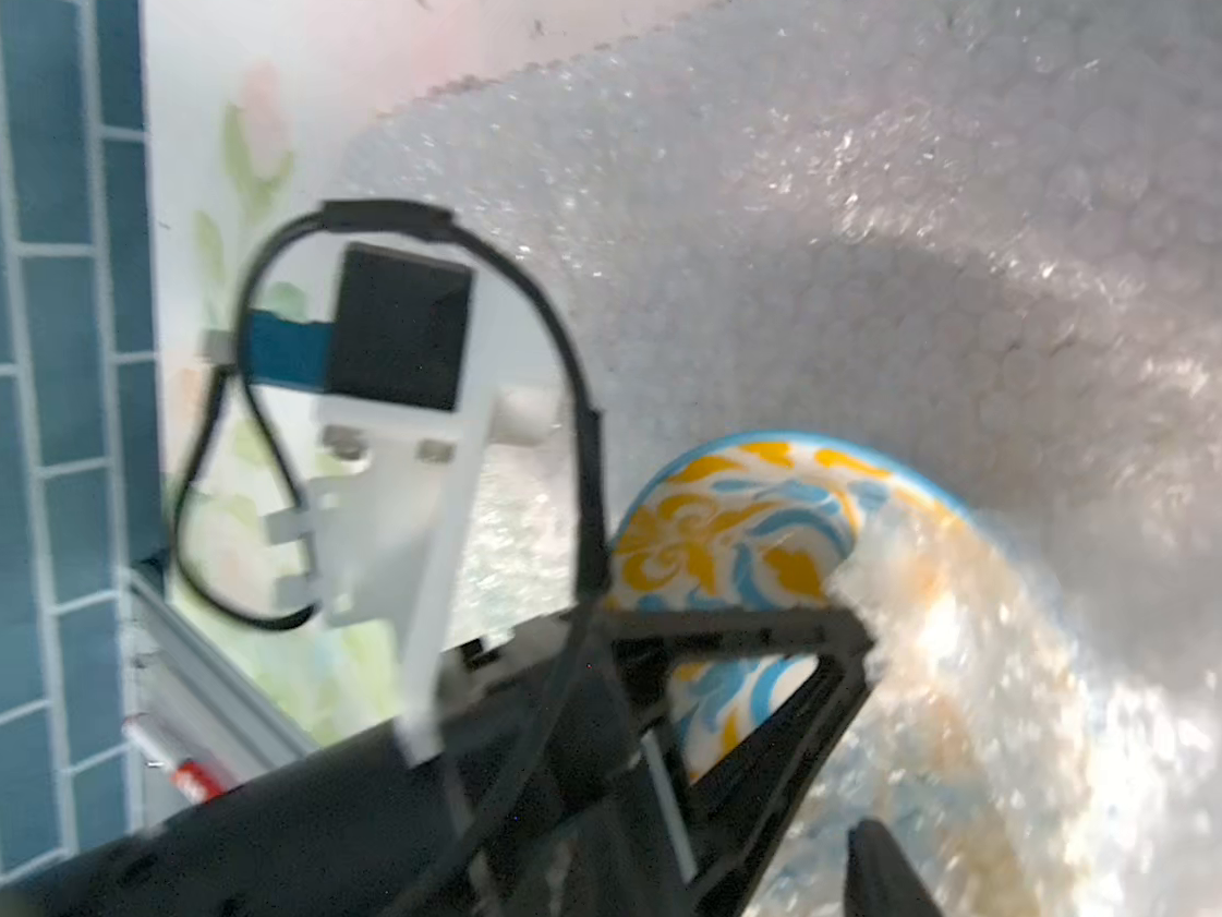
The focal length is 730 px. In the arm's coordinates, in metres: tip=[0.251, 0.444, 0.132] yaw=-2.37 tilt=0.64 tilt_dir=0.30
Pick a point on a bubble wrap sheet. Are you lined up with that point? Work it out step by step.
Bubble wrap sheet: at (1159, 195)
Spot straight below the gripper: (945, 560)
Error right in the image: about 0.038 m
Error up in the image: about 0.083 m
Image right, in the arm's axes = (cos(yaw), sin(yaw)) = (cos(-2.37), sin(-2.37)) = (-0.717, -0.697)
Image up, in the arm's axes = (-sin(yaw), cos(yaw)) = (0.697, -0.717)
Move = error right * image right + error up * image up = 0.038 * (-0.717, -0.697) + 0.083 * (0.697, -0.717) = (0.031, -0.086) m
Target = tip + move = (0.251, 0.444) + (0.031, -0.086) = (0.282, 0.358) m
Distance to move = sqrt(0.031^2 + (-0.086)^2) = 0.091 m
Lined up (within 0.02 m)? 0.091 >= 0.02, so no
